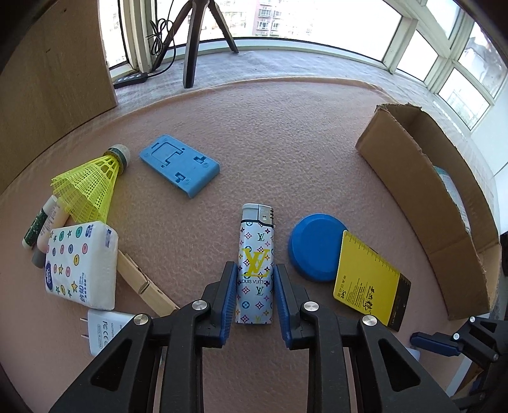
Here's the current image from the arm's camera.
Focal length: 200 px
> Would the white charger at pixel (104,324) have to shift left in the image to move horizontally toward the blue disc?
No
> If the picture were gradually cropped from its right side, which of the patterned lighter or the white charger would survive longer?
The white charger
